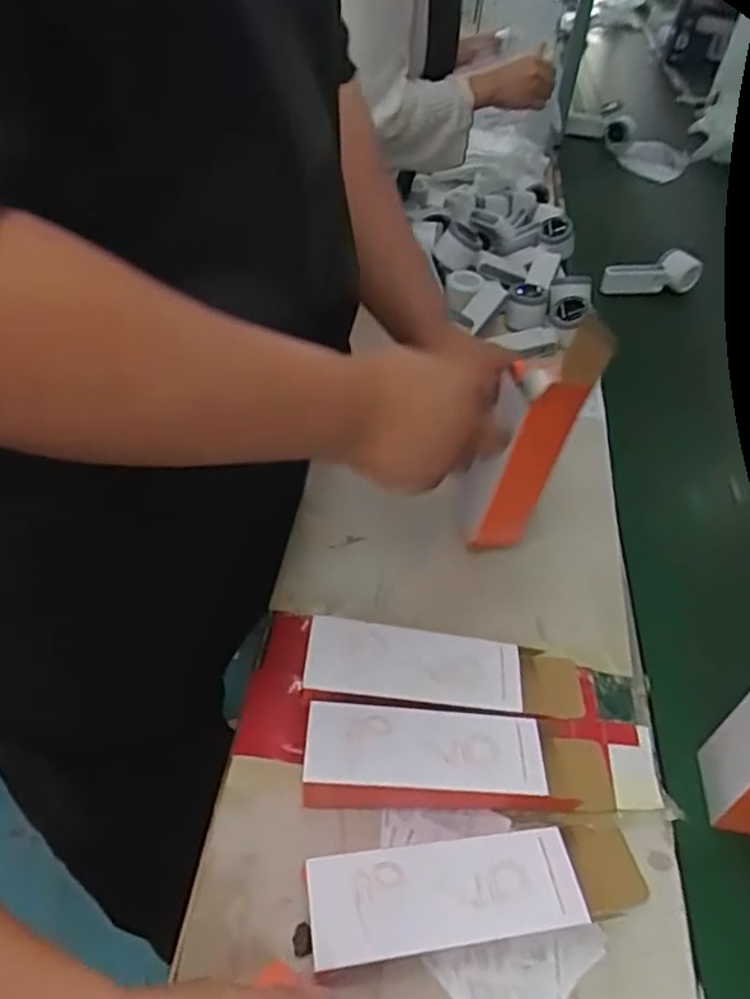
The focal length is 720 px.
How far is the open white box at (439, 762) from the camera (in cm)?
54.8
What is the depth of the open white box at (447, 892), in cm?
47.9
